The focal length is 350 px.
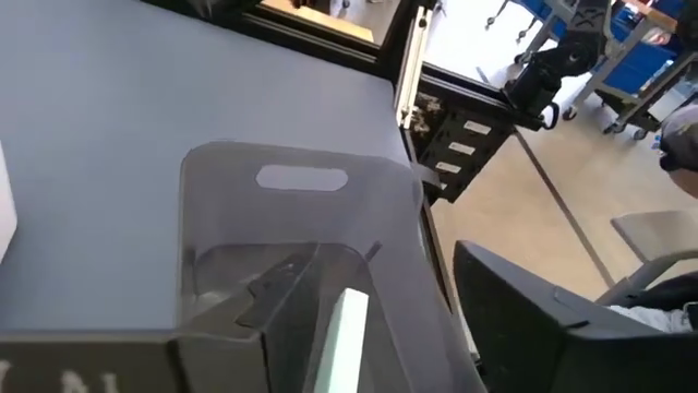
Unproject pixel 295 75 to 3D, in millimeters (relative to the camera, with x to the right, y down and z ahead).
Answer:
(-67, -147, 417)

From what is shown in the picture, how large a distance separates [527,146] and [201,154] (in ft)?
9.34

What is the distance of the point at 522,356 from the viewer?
0.220 ft

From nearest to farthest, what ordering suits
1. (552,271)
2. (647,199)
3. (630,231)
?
(630,231)
(552,271)
(647,199)

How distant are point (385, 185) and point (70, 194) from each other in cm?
20.0

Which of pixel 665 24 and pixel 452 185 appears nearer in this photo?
pixel 452 185

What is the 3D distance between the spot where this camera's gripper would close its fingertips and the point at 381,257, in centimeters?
14.5

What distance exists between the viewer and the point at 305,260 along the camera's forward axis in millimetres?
90

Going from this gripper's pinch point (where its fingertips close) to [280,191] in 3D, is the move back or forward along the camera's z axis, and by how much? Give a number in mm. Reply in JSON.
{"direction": "forward", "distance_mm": 107}

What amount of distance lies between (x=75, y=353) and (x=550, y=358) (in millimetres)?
67

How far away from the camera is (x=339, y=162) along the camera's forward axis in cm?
21.5

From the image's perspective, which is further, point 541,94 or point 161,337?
point 541,94

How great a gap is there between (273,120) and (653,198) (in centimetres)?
352.9

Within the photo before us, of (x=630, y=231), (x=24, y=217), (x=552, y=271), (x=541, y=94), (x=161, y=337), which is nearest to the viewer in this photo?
(x=161, y=337)

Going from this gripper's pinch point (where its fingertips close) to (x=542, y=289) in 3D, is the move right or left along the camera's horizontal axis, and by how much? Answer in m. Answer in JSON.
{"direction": "right", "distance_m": 0.028}

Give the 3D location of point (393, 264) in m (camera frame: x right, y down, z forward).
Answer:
(0.028, 0.044, 0.241)

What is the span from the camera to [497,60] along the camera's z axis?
372.7 centimetres

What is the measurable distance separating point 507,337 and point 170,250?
0.21 m

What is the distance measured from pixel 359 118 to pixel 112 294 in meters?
0.29

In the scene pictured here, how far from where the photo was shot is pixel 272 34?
17.57 inches

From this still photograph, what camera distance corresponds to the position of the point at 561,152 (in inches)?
109.20

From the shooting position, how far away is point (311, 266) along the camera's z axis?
0.09m

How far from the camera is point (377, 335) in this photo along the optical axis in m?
0.23

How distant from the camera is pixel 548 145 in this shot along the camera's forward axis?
278.1 cm

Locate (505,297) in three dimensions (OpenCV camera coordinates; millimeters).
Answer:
(32, 20, 73)

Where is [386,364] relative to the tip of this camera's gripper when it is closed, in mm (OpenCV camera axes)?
(12, 83, 110)

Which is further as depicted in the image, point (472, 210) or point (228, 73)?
point (472, 210)
